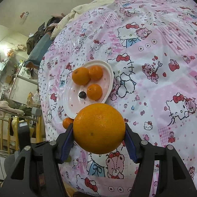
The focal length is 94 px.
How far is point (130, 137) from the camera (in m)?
0.09
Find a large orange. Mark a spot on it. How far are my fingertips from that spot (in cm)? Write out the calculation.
Where the fingertips would meet: at (99, 126), depth ≈ 12.9 cm
Large orange: at (98, 128), depth ≈ 9.2 cm
Forward = object depth − fingertip depth = 9.2 − 12.9 = -3.7 cm
Right of the fingertips ≈ -0.1 cm
Down from the fingertips ≈ -0.8 cm
Straight-line distance = √(forward² + right² + down²) = √((-3.7)² + (-0.1)² + (-0.8)²) = 3.8 cm
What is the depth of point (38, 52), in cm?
49.3
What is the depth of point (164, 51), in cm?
15.9
